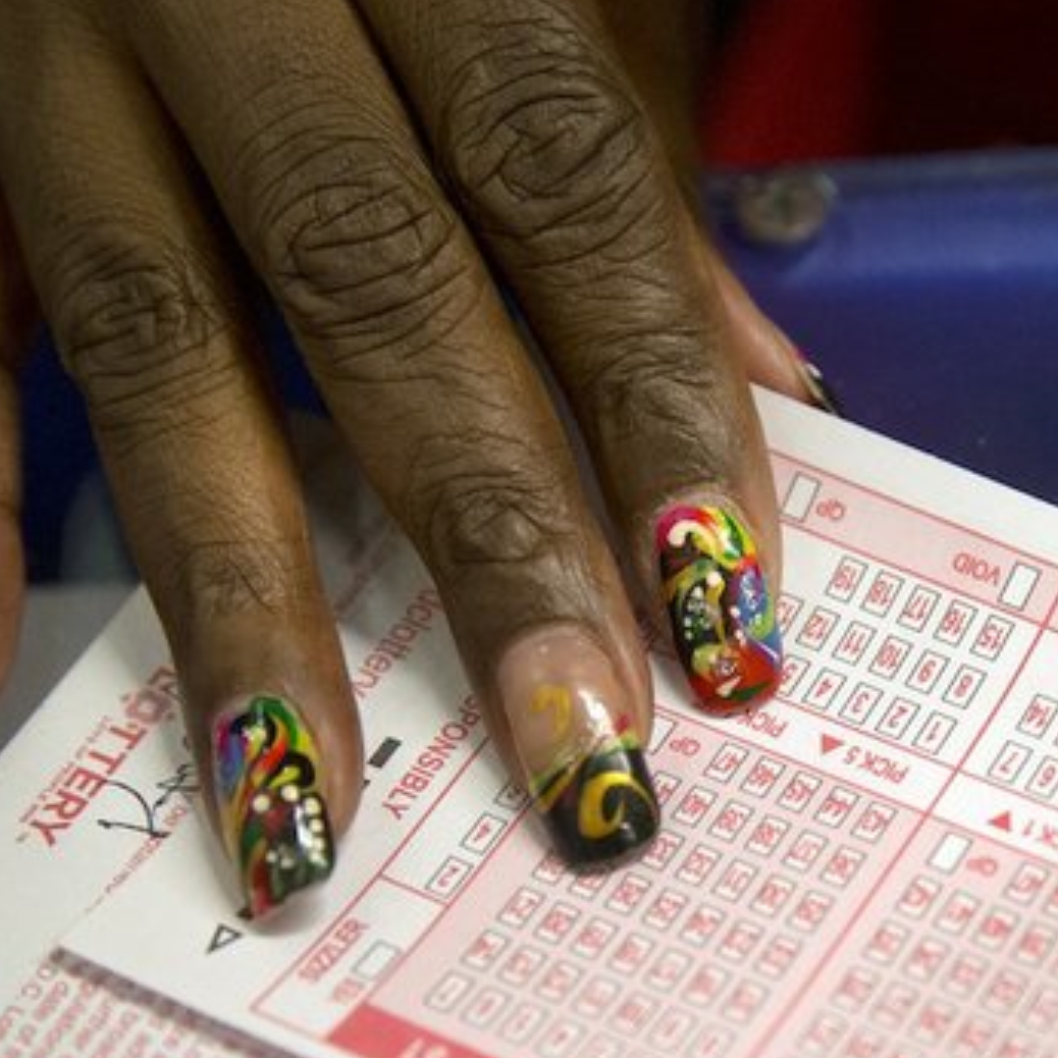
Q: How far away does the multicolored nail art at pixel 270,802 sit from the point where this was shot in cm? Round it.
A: About 29 cm
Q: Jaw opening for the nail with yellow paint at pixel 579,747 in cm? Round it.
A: About 1 cm
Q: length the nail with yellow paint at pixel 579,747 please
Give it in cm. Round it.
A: About 2 cm
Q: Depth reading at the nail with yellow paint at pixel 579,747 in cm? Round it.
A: About 29 cm
